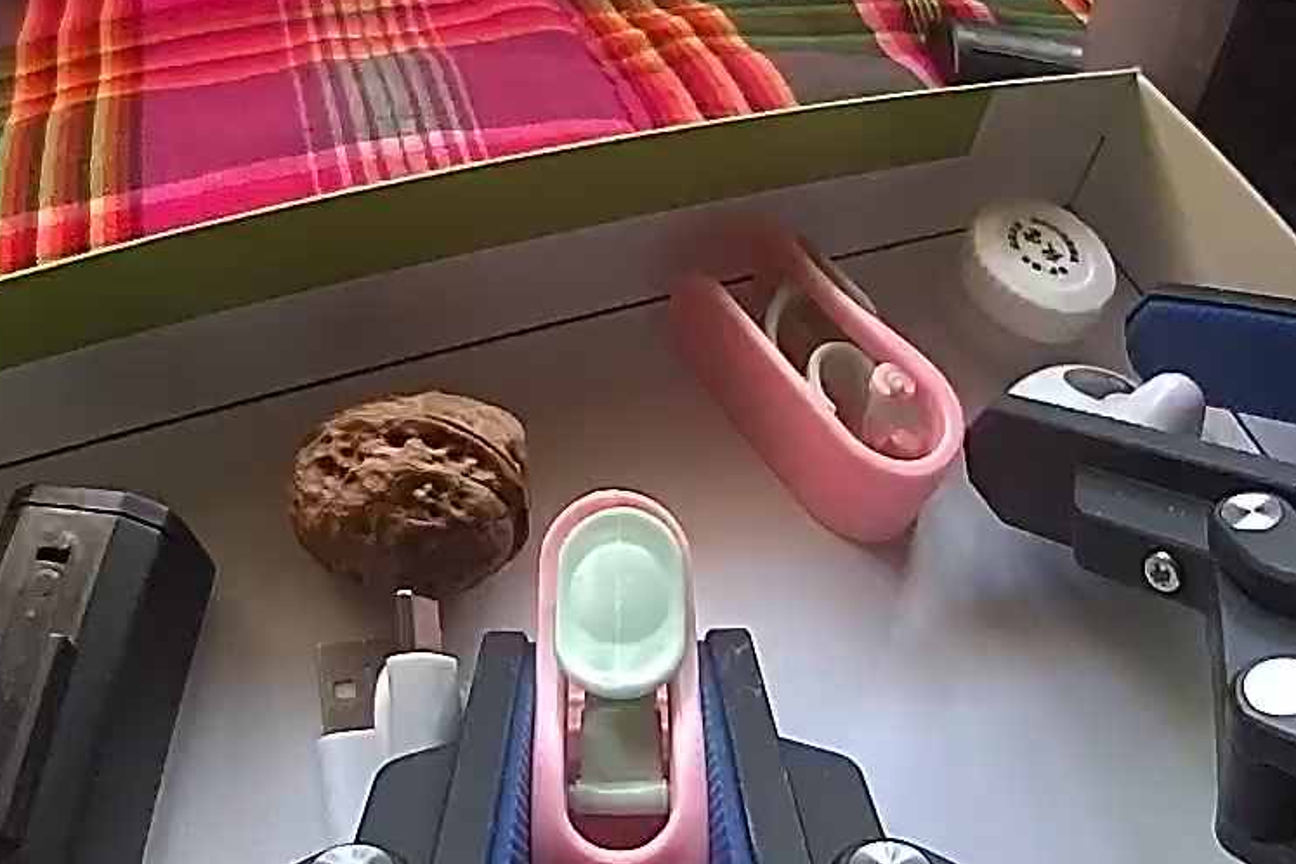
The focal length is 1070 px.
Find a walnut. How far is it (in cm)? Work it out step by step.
Position in the image: (405, 493)
Opposite edges: (288, 495), (526, 495)
Size in pixels = 526 − 288 = 238 px
True size ≈ 2.8 cm
Depth = focal length × true size ÷ size in pixels = 1070 × 2.8 ÷ 238 = 12.6 cm
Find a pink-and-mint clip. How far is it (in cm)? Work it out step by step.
Position in the image: (616, 634)
Opposite edges: (535, 718), (701, 715)
Size in pixels = √((701 − 535)² + (718 − 715)²) = 166 px
True size ≈ 1.7 cm
Depth = focal length × true size ÷ size in pixels = 1070 × 1.7 ÷ 166 = 11.0 cm
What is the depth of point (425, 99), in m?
0.201
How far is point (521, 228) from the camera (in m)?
0.146
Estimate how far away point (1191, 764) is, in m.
0.131
